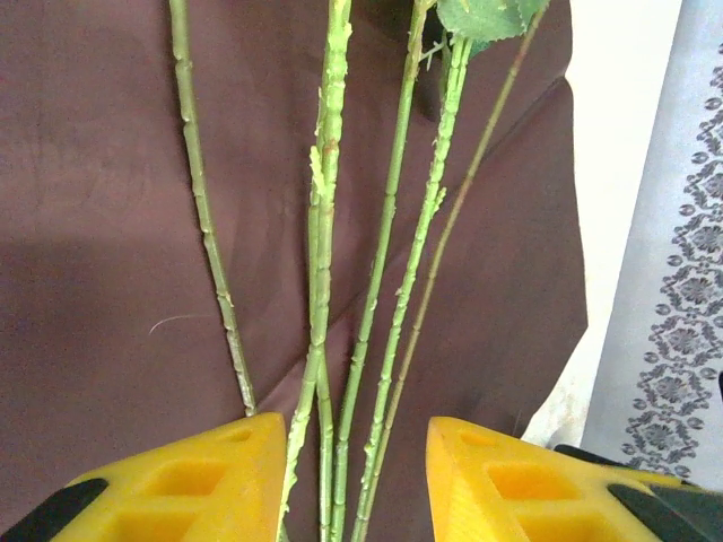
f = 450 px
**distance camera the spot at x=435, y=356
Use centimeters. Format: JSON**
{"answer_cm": 27.3}

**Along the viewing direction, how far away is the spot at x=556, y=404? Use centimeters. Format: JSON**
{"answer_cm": 45.2}

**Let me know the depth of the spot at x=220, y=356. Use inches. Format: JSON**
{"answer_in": 6.6}

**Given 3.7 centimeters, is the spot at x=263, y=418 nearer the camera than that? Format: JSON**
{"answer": false}

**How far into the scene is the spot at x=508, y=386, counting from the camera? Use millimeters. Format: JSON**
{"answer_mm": 359}

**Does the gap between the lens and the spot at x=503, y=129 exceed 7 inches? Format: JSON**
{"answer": true}

